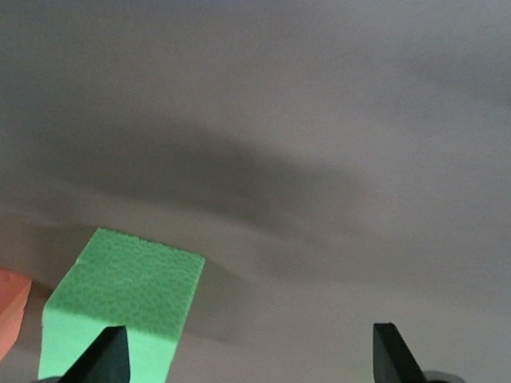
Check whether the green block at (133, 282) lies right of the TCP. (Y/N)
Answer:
N.
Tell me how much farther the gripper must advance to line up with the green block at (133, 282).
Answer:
Looks like 3.7 cm.
